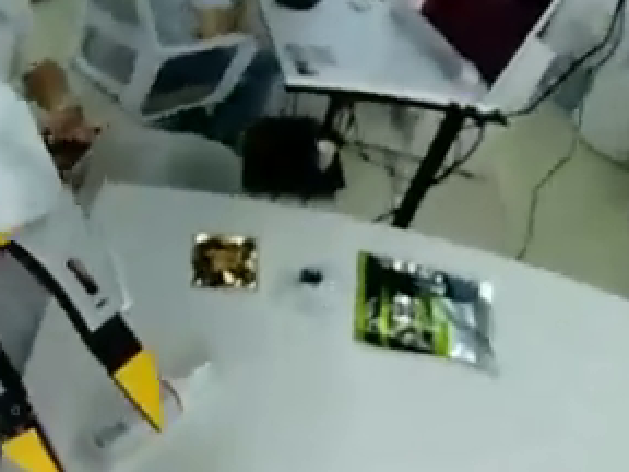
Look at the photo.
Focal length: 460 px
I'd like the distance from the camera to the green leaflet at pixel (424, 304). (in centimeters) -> approx. 45.6 centimeters
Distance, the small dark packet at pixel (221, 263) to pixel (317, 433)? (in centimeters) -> approx. 18.5 centimeters
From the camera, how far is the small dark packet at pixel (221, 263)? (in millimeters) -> approx. 433 millimeters
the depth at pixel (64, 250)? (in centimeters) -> approx. 18.5 centimeters
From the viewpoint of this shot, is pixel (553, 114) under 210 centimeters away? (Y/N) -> N
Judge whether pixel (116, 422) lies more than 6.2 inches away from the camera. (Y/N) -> Y
